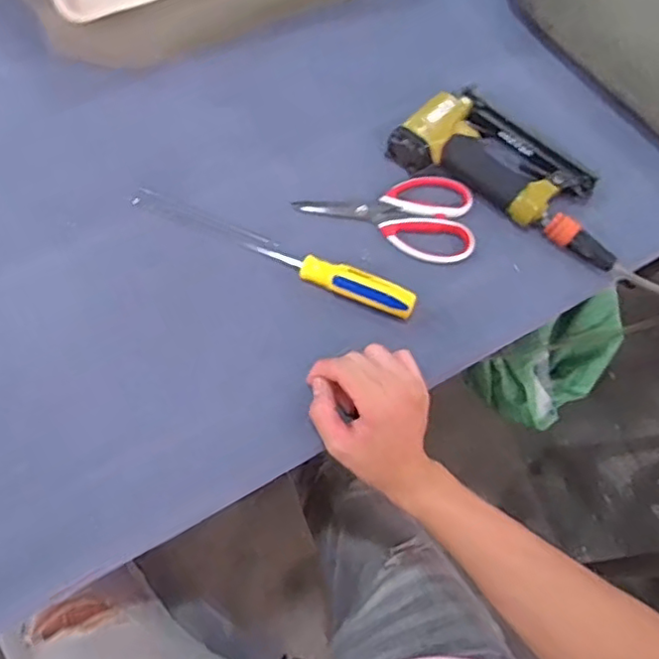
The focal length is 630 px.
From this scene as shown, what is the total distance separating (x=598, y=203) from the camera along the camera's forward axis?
2.486 feet

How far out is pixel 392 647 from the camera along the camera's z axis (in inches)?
24.42

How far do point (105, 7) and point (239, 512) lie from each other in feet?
2.814

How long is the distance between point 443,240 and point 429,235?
0.015 meters

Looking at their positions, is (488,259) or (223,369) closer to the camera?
(223,369)

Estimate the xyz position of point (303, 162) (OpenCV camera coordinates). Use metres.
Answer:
(-0.028, -0.178, 0.658)

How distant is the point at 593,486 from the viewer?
134.3 centimetres

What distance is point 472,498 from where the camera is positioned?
1.786 feet

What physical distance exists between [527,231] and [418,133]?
153 millimetres

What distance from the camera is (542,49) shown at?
758 millimetres

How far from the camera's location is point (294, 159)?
0.658 m

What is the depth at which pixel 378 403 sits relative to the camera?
52.5 centimetres

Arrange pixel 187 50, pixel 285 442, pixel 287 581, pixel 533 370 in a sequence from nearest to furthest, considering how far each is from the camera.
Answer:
pixel 285 442 < pixel 187 50 < pixel 533 370 < pixel 287 581

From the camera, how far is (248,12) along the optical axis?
73.5cm

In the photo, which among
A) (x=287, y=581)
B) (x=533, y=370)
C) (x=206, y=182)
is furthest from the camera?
(x=287, y=581)

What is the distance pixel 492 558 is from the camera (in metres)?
0.523

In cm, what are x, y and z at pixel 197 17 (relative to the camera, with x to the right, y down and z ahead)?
(-15.3, -36.3, 70.5)

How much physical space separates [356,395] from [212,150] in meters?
0.309

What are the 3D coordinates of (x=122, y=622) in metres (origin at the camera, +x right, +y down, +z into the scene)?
(-0.190, 0.268, 0.575)

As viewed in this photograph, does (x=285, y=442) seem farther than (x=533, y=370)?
No

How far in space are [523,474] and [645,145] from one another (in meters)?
0.776

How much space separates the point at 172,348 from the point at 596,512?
108.3cm

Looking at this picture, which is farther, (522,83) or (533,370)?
(533,370)
